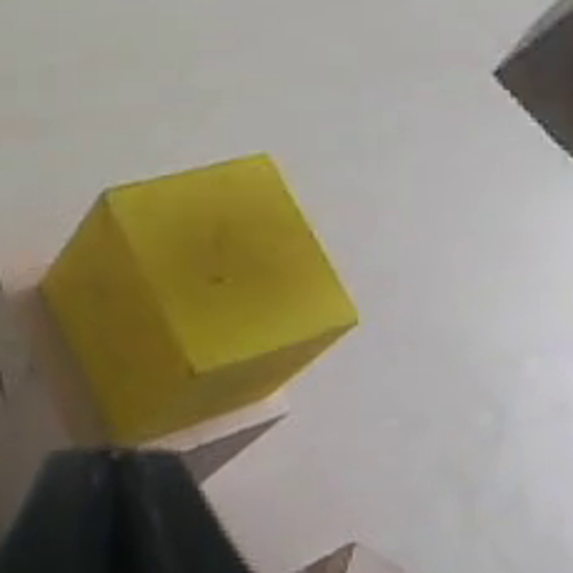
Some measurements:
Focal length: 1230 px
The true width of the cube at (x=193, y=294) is 81 mm.
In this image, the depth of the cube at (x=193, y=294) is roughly 341 mm.
